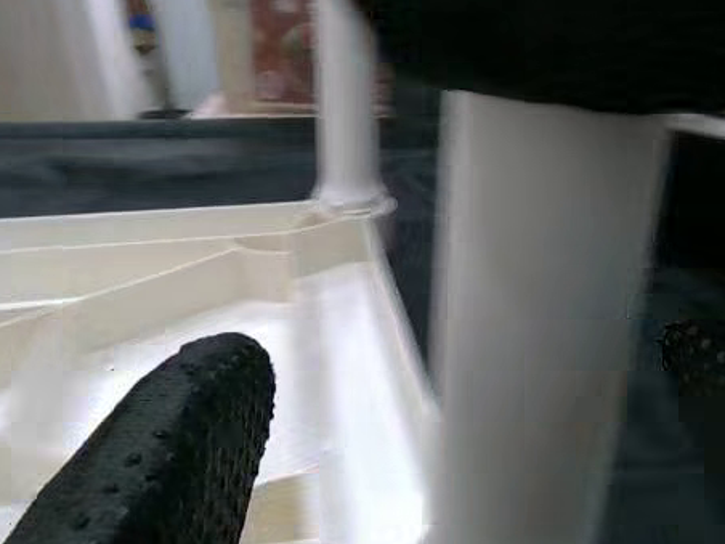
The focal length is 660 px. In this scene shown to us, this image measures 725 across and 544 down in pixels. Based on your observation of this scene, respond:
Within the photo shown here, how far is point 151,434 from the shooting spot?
71 millimetres

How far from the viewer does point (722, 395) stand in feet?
0.254

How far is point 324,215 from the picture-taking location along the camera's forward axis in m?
0.423

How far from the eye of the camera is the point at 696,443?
0.278ft

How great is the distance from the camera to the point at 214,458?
0.248ft

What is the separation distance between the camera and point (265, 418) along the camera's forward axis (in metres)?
0.099

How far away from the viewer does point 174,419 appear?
0.073 m

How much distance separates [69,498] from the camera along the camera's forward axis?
0.208 ft

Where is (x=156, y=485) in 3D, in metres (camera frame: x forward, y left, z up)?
(0.064, 0.020, -0.021)

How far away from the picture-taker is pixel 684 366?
0.089 m

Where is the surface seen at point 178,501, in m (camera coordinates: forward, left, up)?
(0.066, 0.018, -0.023)
